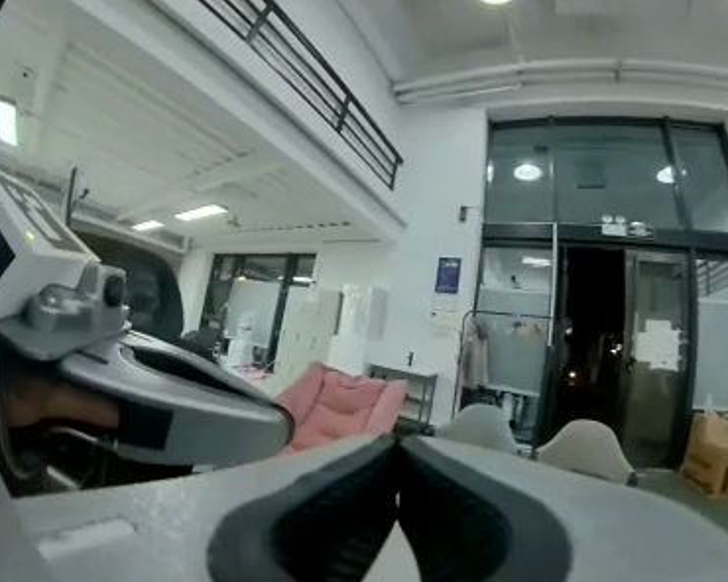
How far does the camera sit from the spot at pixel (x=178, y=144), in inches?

It's roughly 111.9 in from the lens.

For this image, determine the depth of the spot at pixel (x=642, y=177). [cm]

285.1 cm, roughly.

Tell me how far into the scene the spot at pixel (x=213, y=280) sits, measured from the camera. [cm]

Roughly 664.2 cm.

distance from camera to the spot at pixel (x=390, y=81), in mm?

4268 mm from the camera.

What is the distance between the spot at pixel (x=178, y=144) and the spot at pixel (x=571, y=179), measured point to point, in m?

My estimate is 4.901 m.

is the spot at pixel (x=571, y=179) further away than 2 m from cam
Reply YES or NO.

YES.

